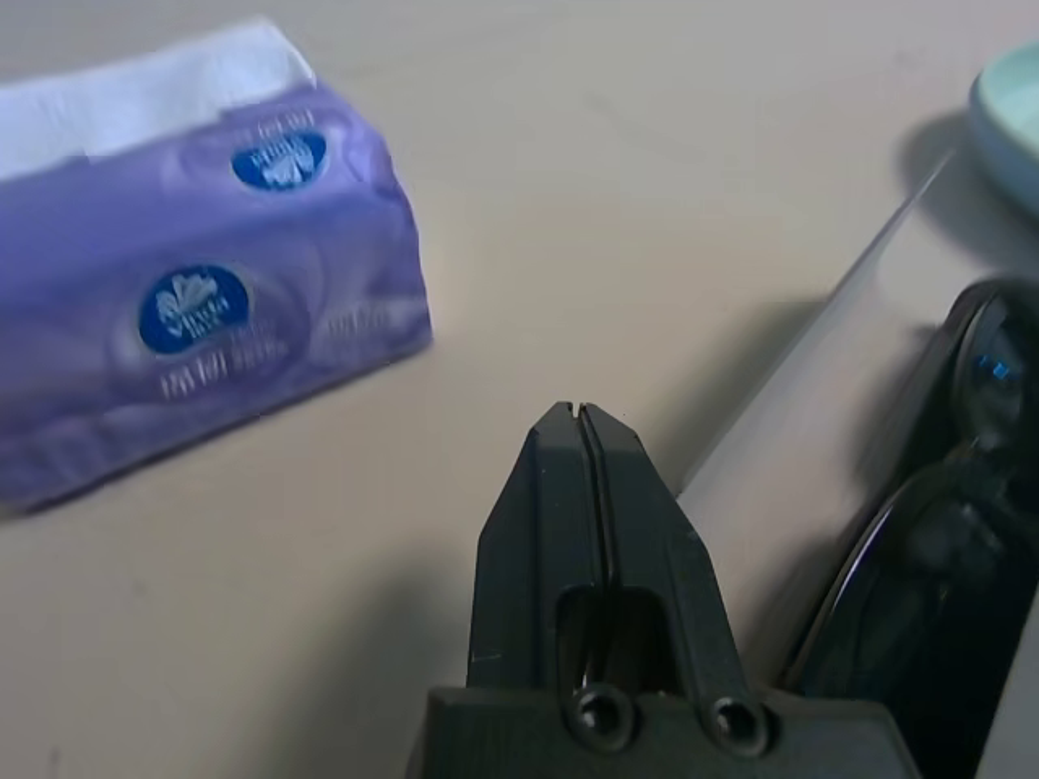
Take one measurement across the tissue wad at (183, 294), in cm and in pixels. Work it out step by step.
True size ≈ 7.4 cm
Opposite edges: (134, 150), (228, 425)
Size in pixels = sqrt((228 - 134)^2 + (425 - 150)^2) = 291 px
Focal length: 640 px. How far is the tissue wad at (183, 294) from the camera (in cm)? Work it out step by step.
Depth = focal length * true size / size in pixels = 640 * 7.4 / 291 = 16.3 cm
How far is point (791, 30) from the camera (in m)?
0.378
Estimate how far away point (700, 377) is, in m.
0.196
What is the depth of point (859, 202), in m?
0.259
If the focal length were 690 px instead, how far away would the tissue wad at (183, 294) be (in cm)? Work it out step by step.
Depth = focal length * true size / size in pixels = 690 * 7.4 / 291 = 17.5 cm
